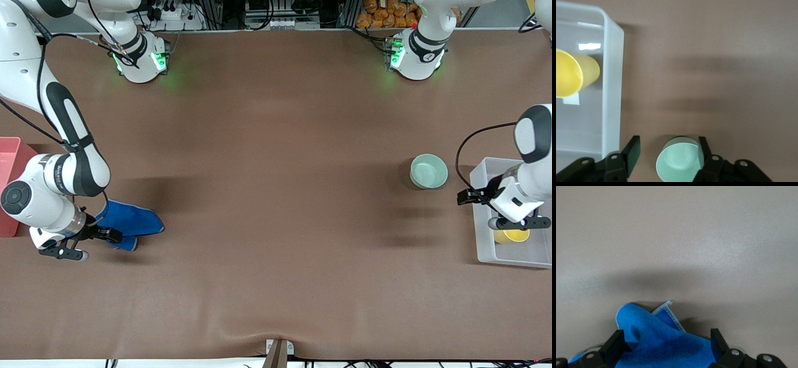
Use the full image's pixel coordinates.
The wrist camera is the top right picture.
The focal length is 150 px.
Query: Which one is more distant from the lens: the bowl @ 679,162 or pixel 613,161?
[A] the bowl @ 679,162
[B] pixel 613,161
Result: [A]
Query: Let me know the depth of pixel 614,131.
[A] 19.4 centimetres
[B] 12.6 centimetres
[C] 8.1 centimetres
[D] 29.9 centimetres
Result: [D]
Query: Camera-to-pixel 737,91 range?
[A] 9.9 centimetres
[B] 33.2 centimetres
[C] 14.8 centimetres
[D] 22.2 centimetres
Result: [B]
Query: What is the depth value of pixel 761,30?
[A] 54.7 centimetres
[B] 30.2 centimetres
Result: [B]
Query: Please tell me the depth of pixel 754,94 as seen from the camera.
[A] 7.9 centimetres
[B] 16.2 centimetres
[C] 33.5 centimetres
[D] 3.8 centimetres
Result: [C]
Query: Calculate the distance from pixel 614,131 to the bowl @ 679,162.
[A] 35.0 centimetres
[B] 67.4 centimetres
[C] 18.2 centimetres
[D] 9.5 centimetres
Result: [C]
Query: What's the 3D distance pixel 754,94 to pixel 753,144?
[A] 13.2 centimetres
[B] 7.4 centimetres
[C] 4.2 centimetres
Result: [A]
